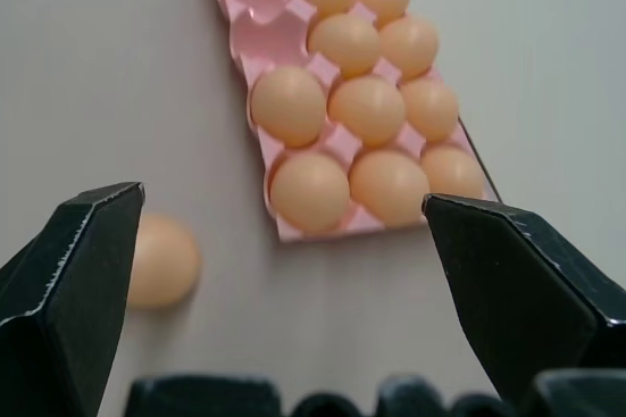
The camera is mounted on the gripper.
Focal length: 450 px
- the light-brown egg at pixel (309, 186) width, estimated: 3.7cm.
